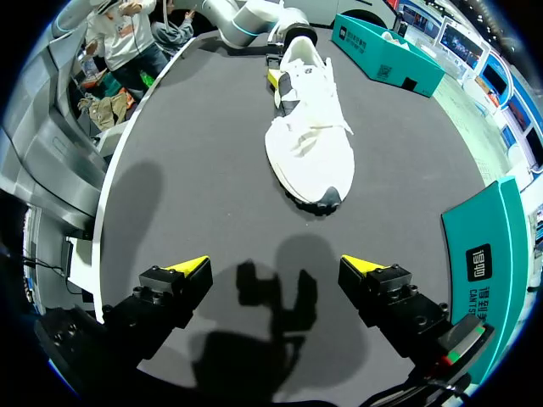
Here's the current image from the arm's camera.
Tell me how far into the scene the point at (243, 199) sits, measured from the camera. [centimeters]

23.2cm

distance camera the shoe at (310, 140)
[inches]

8.1in

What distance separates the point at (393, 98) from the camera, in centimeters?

35.0cm

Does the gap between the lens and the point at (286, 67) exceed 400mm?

no

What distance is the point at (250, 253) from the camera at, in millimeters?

204mm

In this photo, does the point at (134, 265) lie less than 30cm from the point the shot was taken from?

yes

